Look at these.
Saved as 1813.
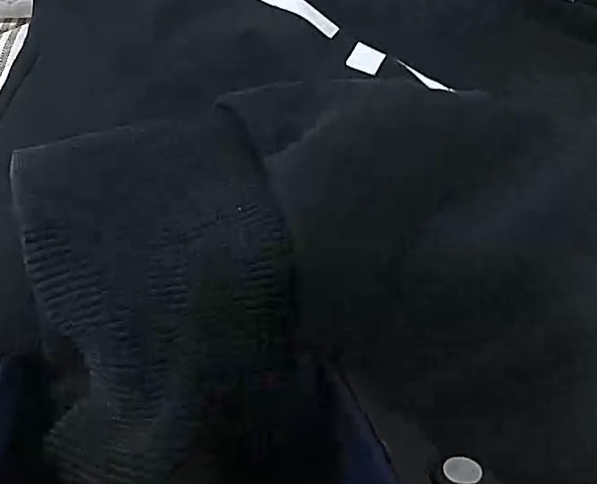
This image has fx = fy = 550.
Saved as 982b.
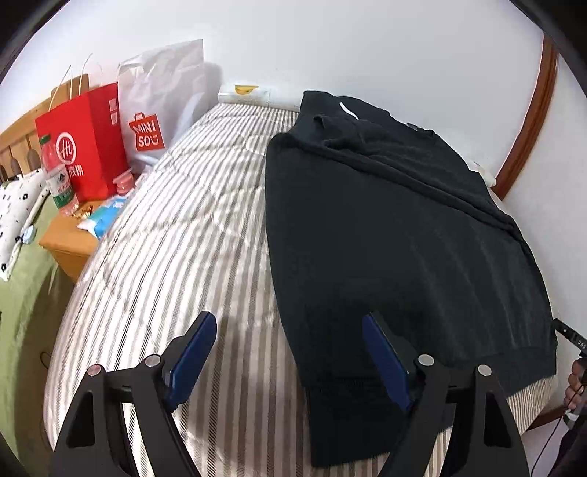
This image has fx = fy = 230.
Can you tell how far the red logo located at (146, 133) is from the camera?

36.5 cm

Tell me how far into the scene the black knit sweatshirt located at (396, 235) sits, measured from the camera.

19.7 cm

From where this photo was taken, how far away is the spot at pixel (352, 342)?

13.0 cm

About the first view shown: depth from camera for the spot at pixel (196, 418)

10.8 cm

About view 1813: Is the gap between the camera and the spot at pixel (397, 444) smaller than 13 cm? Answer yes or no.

yes

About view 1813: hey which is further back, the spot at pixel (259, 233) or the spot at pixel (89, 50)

the spot at pixel (89, 50)

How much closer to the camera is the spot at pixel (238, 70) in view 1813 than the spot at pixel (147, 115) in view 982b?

15.0 cm

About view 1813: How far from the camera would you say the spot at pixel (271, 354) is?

11.7 cm

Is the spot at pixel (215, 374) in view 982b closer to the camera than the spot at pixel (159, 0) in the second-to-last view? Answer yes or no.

yes

